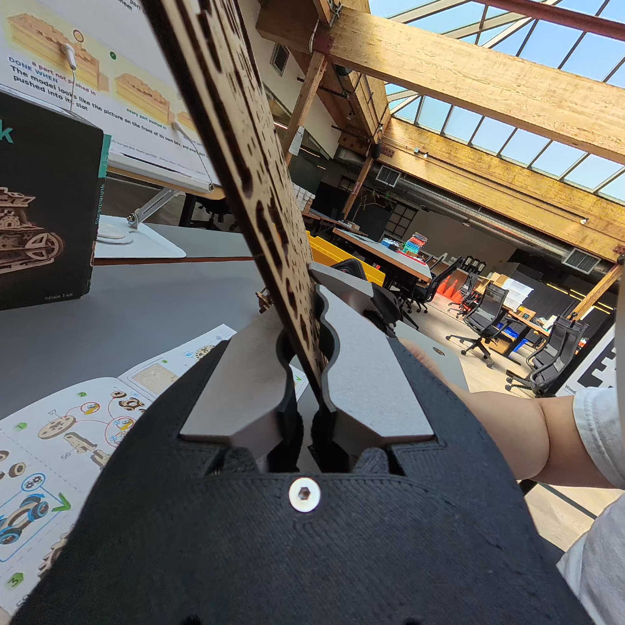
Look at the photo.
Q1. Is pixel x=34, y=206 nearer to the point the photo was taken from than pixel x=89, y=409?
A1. No.

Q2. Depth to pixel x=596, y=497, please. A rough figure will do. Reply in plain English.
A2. By my estimate, pixel x=596, y=497 is 192 cm from the camera.

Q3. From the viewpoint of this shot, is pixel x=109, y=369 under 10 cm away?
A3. No.

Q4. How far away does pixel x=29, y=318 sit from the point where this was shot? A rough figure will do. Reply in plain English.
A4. The z-distance from the camera to pixel x=29, y=318 is 24 cm.

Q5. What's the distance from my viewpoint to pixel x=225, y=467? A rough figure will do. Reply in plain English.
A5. The range from the camera to pixel x=225, y=467 is 6 cm.

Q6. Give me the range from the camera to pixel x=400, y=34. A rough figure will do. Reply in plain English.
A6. Pixel x=400, y=34 has a depth from the camera of 356 cm.

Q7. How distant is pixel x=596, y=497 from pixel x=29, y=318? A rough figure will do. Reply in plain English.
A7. Measured in 3D, the distance from pixel x=29, y=318 to pixel x=596, y=497 is 318 cm.

